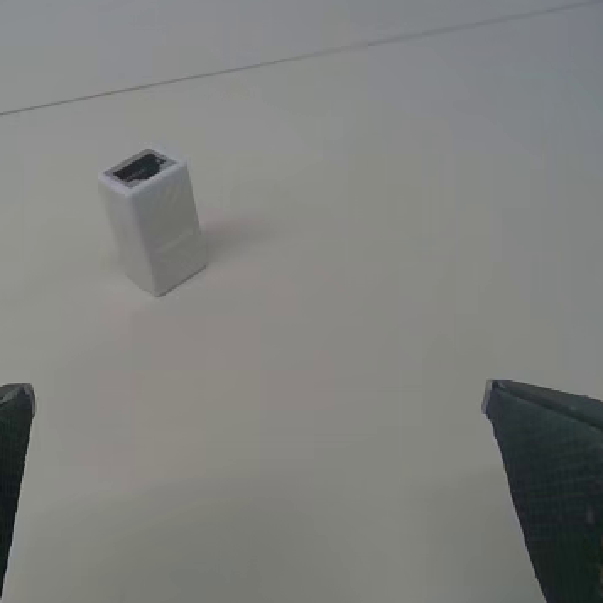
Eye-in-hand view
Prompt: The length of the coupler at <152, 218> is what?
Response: 4.0 cm

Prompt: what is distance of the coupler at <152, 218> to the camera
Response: 18.3 cm

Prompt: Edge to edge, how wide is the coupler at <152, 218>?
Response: 2.5 cm

